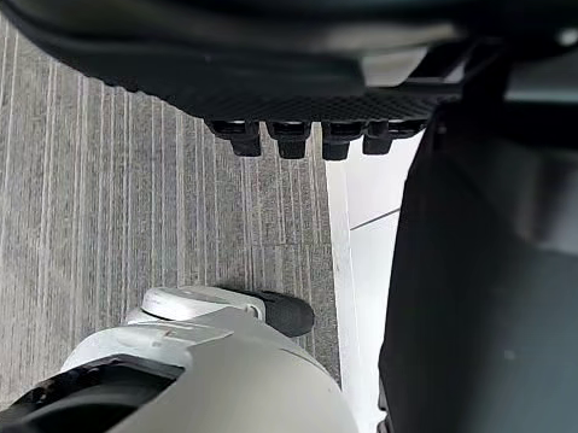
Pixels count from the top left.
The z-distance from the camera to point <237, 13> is 5 cm.
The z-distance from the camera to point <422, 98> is 6 cm.
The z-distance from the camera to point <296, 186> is 66 cm.
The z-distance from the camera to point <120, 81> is 7 cm.
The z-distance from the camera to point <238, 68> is 6 cm.
